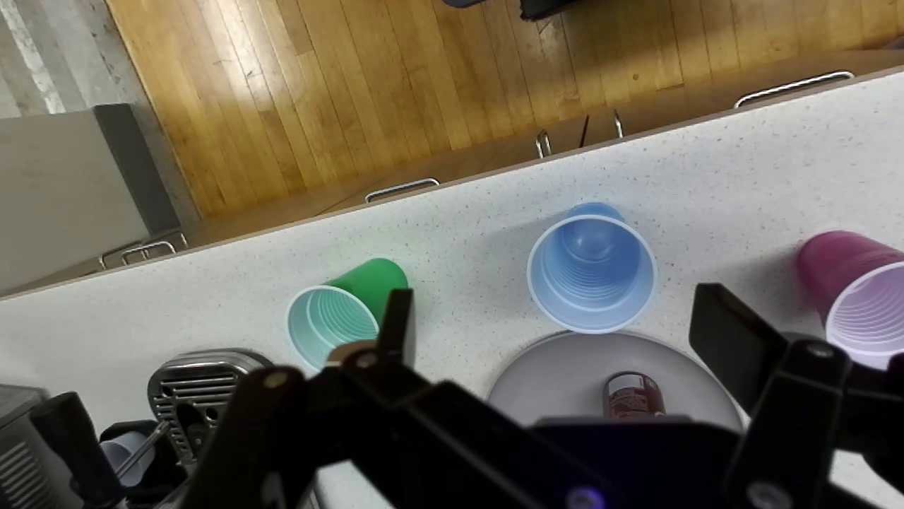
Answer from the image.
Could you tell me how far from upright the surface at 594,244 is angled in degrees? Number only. 85
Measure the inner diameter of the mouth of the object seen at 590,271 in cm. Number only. 8.3
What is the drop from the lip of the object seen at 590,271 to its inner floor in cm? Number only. 11.8
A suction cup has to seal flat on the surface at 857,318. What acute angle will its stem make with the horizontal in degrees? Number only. 37
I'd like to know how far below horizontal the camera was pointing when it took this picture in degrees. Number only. 65
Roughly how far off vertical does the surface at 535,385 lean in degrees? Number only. 86
